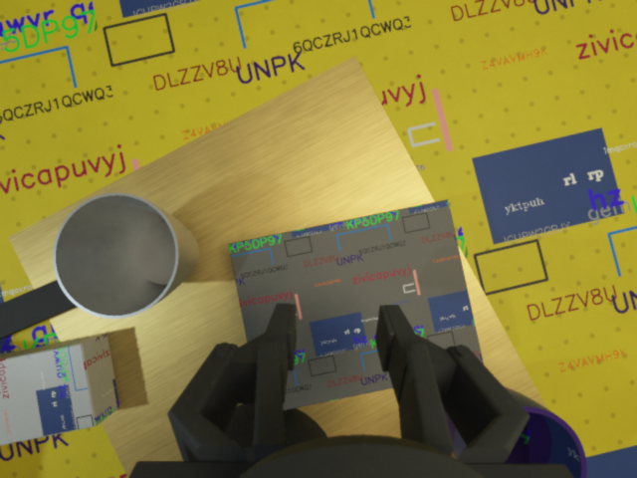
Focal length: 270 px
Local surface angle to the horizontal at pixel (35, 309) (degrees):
0
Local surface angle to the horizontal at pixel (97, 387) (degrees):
90
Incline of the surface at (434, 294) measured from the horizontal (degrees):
0
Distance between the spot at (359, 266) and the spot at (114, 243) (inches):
6.7
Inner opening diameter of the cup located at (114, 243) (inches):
2.7
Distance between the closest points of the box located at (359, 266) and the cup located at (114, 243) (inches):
0.9
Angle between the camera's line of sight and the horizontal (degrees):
88
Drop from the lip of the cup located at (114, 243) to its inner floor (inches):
1.9
